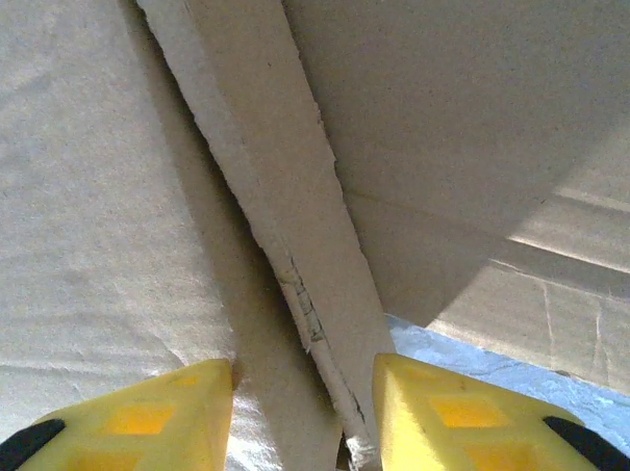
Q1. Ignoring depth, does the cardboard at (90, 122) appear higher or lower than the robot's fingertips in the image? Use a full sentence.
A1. The cardboard at (90, 122) is higher in the image.

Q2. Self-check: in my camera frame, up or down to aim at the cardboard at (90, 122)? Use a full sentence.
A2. In my own camera frame, to point at the cardboard at (90, 122) I have to go up.

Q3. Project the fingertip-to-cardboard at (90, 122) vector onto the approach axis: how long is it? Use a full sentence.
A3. The forward offset of the cardboard at (90, 122) from the gripper's fingertips along the tool axis is 2.9 cm.

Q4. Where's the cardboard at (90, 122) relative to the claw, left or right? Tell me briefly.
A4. Measured against the claw, the cardboard at (90, 122) lies left.

